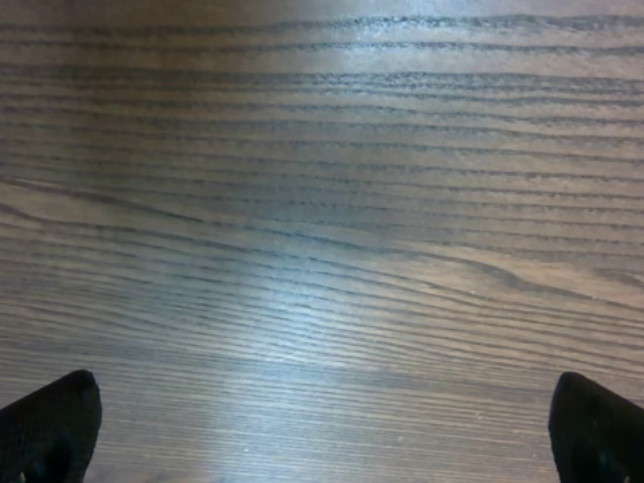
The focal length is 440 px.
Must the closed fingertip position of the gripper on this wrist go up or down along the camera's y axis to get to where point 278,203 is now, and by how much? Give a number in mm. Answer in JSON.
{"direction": "up", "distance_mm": 49}

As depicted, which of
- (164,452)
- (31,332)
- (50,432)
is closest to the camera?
(50,432)

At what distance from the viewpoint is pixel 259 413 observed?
0.719 ft

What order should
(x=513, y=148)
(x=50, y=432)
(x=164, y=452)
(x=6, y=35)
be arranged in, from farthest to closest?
1. (x=164, y=452)
2. (x=513, y=148)
3. (x=6, y=35)
4. (x=50, y=432)

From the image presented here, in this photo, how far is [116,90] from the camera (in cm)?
14.4

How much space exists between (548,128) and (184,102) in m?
0.129

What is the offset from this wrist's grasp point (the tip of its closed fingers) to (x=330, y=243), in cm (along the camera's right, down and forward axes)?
(0.5, -3.3, 8.0)

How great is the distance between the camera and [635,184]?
171mm

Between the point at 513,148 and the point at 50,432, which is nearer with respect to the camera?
the point at 50,432

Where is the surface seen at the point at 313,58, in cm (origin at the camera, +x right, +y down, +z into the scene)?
(-0.3, -6.0, 14.3)

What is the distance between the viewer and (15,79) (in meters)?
0.140

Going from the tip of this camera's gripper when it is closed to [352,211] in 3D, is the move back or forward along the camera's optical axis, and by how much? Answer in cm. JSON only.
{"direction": "forward", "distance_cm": 7.4}

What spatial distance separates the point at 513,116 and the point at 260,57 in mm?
90

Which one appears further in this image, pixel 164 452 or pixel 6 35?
pixel 164 452

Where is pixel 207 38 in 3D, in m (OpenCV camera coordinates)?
(-0.037, -0.065, 0.138)

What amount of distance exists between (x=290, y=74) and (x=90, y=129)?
0.071 meters

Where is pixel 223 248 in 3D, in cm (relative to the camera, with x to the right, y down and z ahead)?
(-3.9, 0.3, 17.4)

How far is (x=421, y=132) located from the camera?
6.16 inches

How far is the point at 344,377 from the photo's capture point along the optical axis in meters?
0.211

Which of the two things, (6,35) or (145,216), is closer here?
(6,35)

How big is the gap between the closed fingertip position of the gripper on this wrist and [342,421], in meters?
0.144

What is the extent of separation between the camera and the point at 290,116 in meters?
0.151

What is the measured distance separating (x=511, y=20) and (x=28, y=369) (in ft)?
0.794

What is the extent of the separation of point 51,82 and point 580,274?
0.716 feet

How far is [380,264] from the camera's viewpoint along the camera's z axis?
0.181m

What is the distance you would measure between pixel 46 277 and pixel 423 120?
0.160 m

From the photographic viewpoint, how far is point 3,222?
163mm
